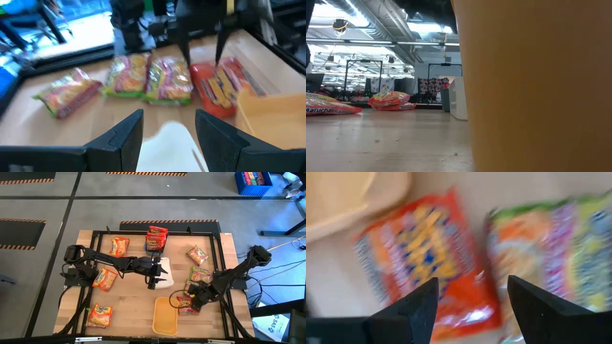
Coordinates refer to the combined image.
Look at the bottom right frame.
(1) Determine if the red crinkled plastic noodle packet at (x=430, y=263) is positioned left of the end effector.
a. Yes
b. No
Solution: a
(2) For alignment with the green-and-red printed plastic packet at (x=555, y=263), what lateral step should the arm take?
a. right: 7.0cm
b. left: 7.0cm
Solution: a
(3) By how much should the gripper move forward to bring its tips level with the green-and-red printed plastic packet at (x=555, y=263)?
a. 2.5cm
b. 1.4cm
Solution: a
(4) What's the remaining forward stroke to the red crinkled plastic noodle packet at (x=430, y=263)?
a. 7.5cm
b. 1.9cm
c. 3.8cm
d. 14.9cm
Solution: c
